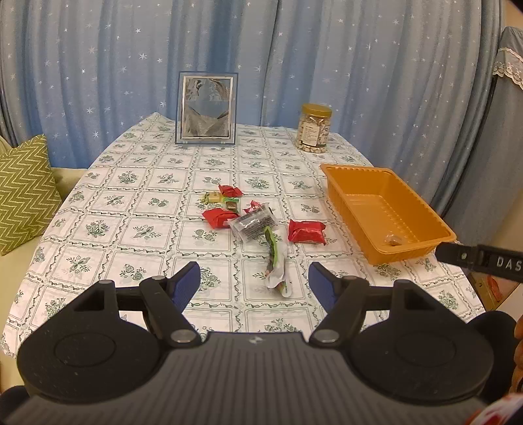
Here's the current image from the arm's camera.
1. If someone subtracted the length of the nut jar at (314,118) from the length of the red packet at (309,232) and got a positive number, did they make an error?
a: yes b: no
a: yes
2. If this were one lens of a stereo pair, which would show the larger disparity between left and right images: the nut jar at (314,118) or the red packet at (309,232)?
a: the red packet b: the nut jar
a: the red packet
3. Would a gripper entering from the left border of the photo reach the orange plastic tray at (376,204) sooner than one entering from the right border?
a: no b: yes
a: no
